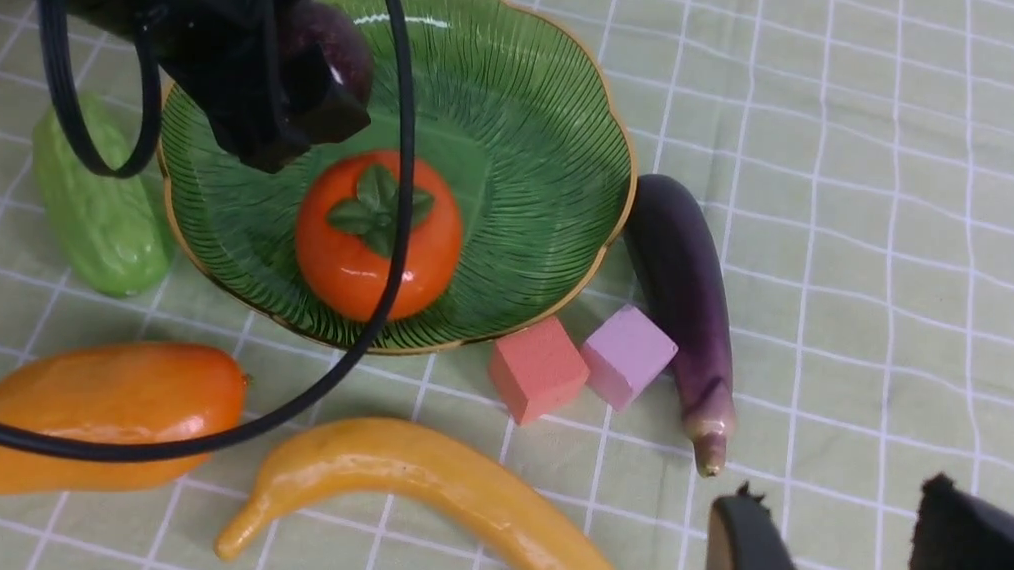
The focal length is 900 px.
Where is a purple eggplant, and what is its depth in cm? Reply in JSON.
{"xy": [673, 254], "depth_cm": 47.4}
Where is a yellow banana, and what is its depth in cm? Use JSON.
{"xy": [358, 454], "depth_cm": 41.2}
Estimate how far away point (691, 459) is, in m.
0.46
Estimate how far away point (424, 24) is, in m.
0.54
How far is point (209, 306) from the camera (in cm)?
47.3
